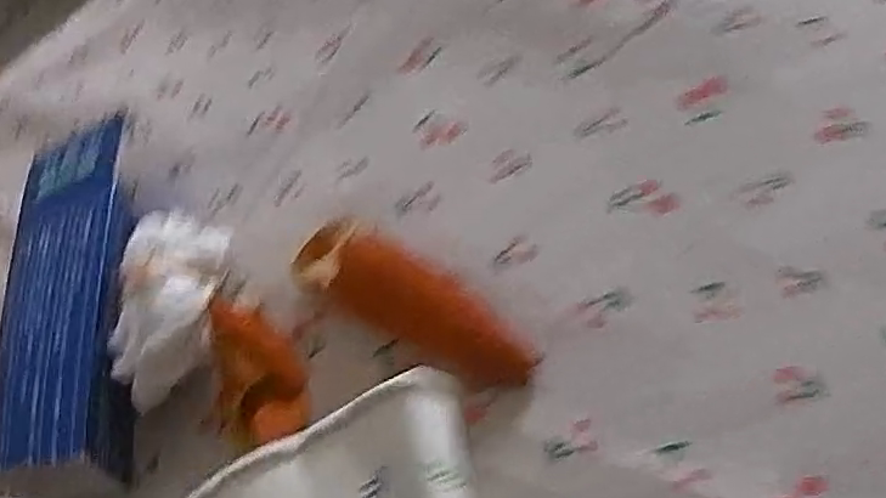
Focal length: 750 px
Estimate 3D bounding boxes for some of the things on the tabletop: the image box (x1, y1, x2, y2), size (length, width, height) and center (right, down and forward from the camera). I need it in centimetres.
- crumpled white tissue: [109, 211, 230, 413], [6.3, 3.2, 3.4], [-8.5, 2.0, 23.5] cm

